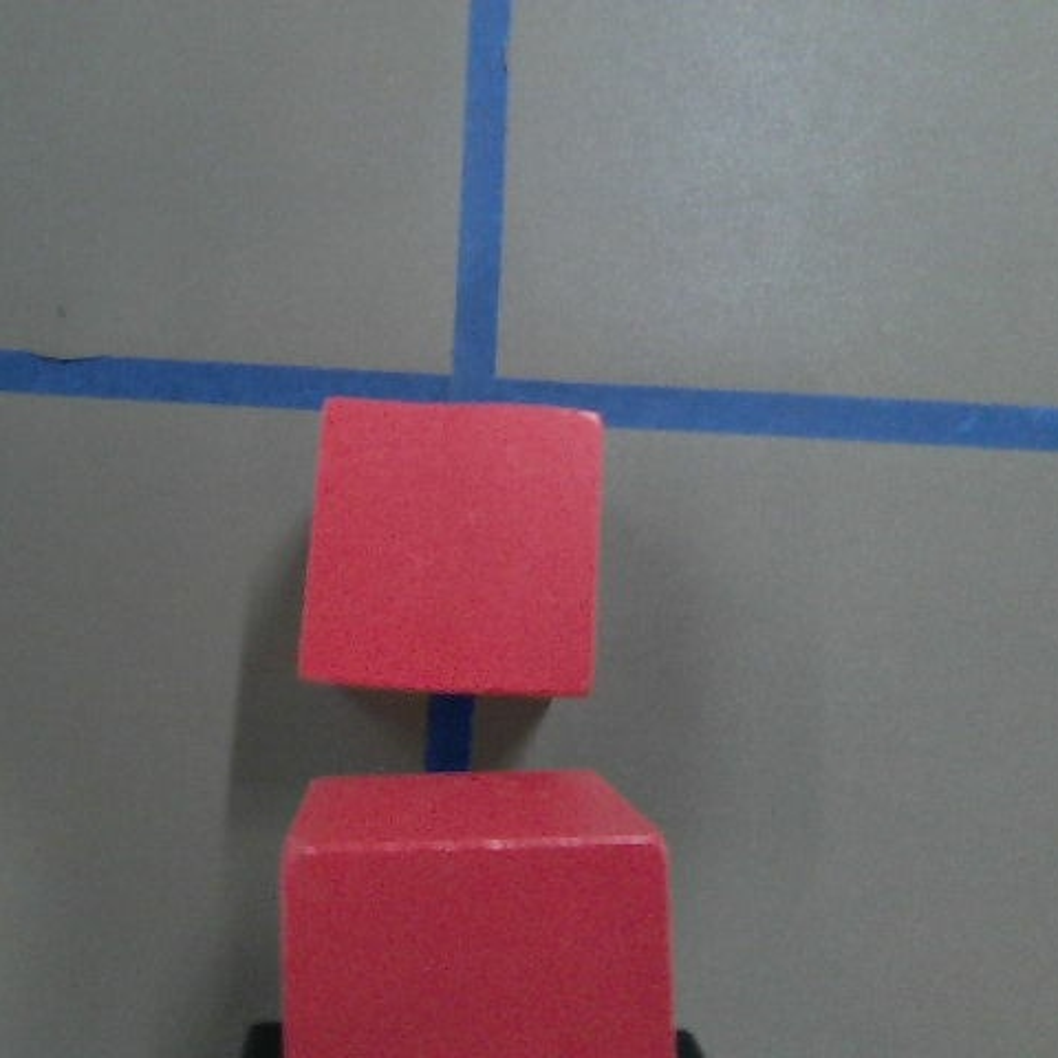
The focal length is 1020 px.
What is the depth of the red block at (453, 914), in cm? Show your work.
Actual span: about 4.9 cm
Edge pixels: (283, 914), (666, 914)
Span in pixels = 666 - 283 = 383 px
Distance from the camera = focal length * actual span / span in pixels = 1020 * 4.9 / 383 = 13.0 cm
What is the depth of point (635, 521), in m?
0.226
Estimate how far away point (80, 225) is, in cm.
24.3
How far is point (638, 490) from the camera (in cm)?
22.7
